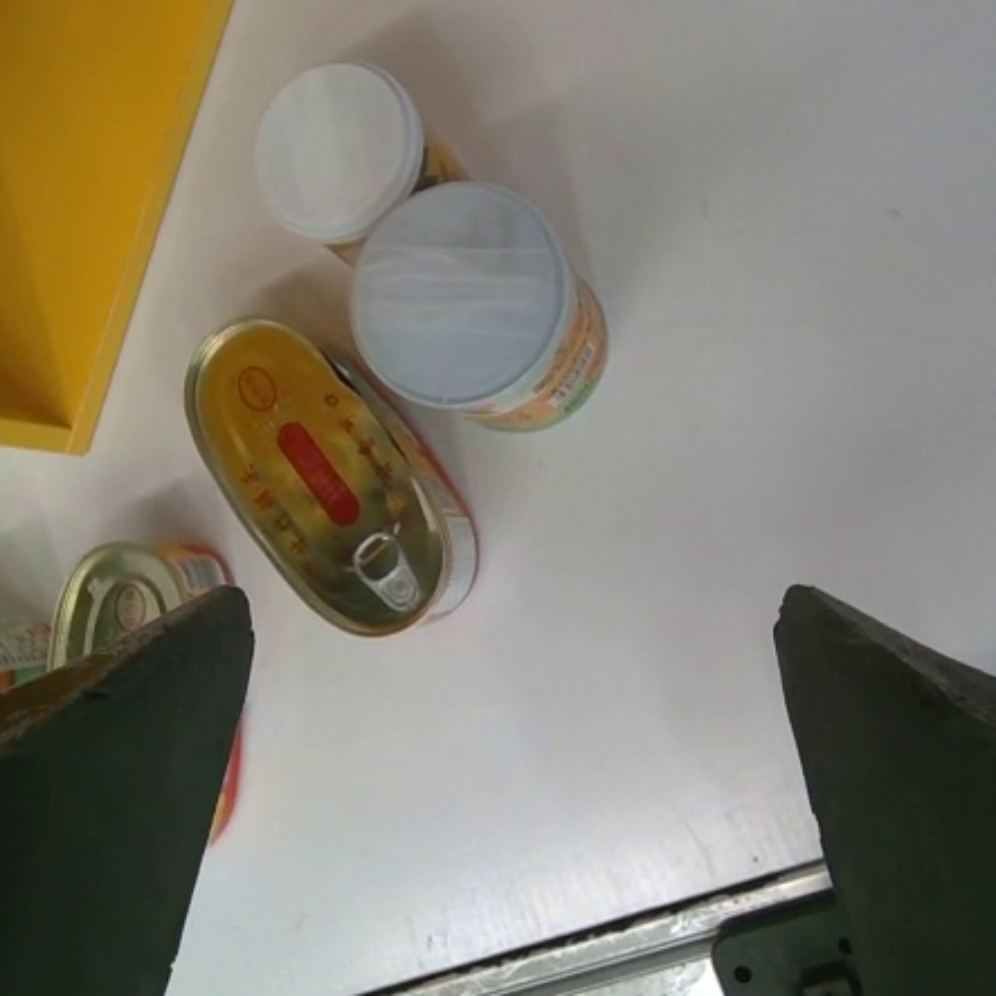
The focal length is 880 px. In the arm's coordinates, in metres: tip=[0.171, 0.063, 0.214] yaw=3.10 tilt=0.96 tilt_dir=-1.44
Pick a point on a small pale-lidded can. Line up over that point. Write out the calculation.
Small pale-lidded can: pixel (477, 324)
Going straight down, the gripper lands at: (635, 569)
Error right in the picture ~ -0.041 m
Error up in the picture ~ 0.080 m
Picture right, in the arm's axes = (cos(yaw), sin(yaw)) = (cos(3.10), sin(3.10)) = (-0.999, 0.042)
Picture up, in the arm's axes = (-sin(yaw), cos(yaw)) = (-0.042, -0.999)
Move = error right * picture right + error up * picture up = -0.041 * (-0.999, 0.042) + 0.080 * (-0.042, -0.999) = (0.038, -0.082) m
Target = tip + move = (0.171, 0.063) + (0.038, -0.082) = (0.209, -0.019) m
Distance to move = sqrt(0.038**2 + (-0.082)**2) = 0.090 m
Lined up already (within 0.02 m)? 0.090 >= 0.02, so no
